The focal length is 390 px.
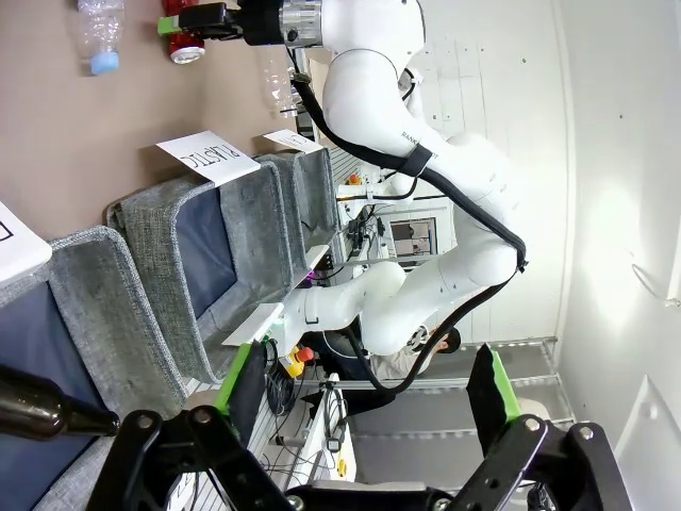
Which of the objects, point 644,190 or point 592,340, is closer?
point 644,190

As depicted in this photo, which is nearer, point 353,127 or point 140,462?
point 140,462

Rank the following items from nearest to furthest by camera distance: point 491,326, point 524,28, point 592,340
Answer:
point 524,28, point 592,340, point 491,326

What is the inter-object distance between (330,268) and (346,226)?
10.44 inches

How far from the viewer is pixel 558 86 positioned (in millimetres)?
3140

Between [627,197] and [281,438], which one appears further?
[627,197]

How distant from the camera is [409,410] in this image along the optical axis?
378.0 cm

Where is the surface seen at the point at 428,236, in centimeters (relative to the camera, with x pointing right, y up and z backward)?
(79.7, 21.9, -343.1)

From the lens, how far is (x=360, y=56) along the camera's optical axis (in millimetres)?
408

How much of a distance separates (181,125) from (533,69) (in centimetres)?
376.5

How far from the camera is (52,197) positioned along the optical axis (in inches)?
11.51

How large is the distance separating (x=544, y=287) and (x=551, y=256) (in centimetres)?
40.6

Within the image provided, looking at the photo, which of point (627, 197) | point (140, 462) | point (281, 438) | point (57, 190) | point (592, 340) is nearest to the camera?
point (140, 462)

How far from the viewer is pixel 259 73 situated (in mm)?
759

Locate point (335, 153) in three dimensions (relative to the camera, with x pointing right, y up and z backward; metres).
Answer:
(-0.026, 0.605, -2.122)

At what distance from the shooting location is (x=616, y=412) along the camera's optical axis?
288.3 cm

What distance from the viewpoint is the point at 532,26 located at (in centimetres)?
294.7

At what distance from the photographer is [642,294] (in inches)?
100.77

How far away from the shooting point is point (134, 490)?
0.076 meters

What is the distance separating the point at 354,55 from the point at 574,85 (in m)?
3.877

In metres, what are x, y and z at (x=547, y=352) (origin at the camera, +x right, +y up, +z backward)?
(2.684, -1.189, -4.415)

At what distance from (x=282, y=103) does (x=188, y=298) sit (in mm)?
671

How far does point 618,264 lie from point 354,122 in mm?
3549
